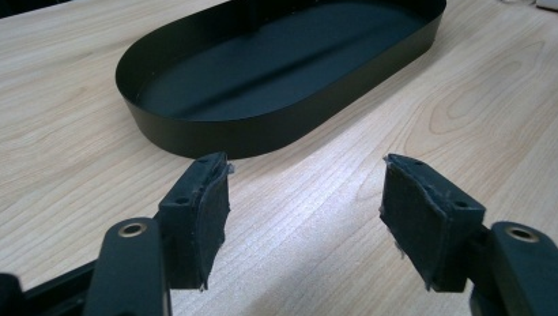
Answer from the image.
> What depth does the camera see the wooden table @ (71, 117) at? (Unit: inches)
8.5
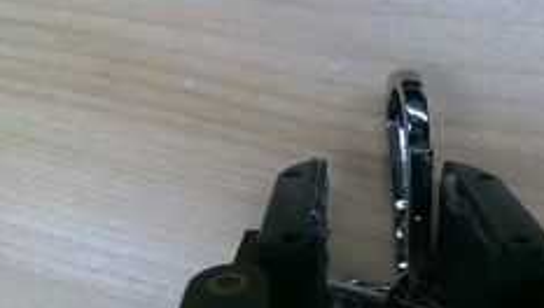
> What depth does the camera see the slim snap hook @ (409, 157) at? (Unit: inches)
3.4
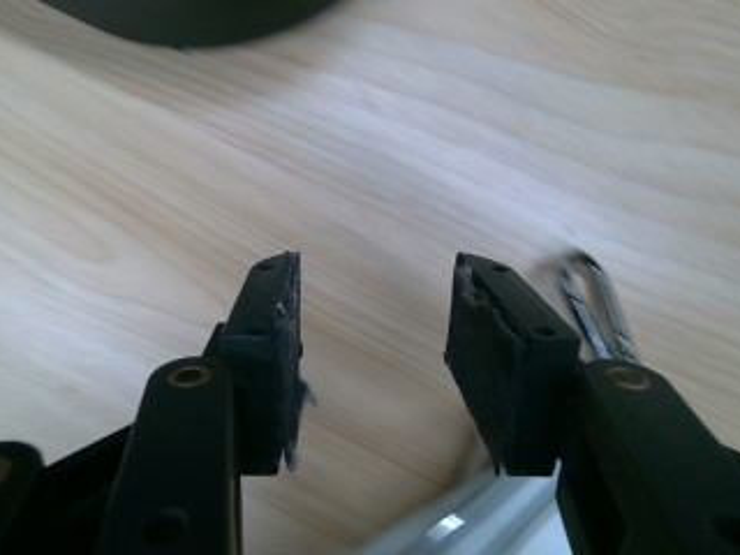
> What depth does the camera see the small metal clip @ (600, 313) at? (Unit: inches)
6.3
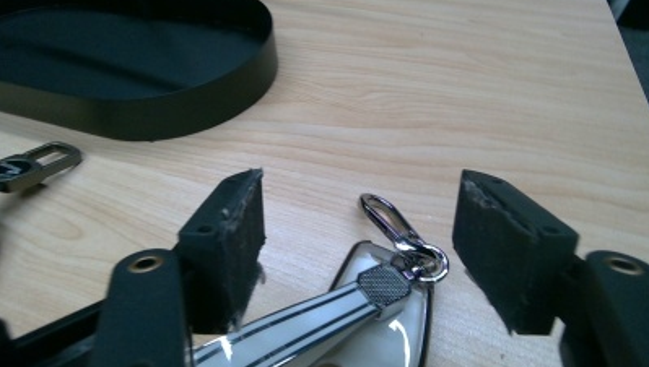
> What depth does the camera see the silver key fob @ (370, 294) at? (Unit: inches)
4.8
